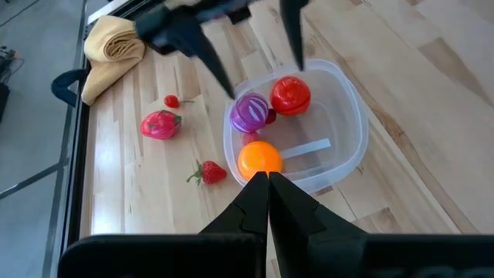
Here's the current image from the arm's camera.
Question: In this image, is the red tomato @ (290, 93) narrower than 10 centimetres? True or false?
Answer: True

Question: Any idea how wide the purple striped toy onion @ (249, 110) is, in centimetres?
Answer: The width across the purple striped toy onion @ (249, 110) works out to 4.4 centimetres.

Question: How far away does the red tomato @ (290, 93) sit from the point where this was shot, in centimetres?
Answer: From where the picture was taken, the red tomato @ (290, 93) is about 30.6 centimetres away.

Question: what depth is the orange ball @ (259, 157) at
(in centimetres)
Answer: From where the picture was taken, the orange ball @ (259, 157) is about 28.2 centimetres away.

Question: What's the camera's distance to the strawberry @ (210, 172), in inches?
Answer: The strawberry @ (210, 172) has a depth from the camera of 13.5 inches.

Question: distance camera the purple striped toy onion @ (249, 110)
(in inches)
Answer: Relative to the camera, the purple striped toy onion @ (249, 110) sits at a depth of 12.1 inches.

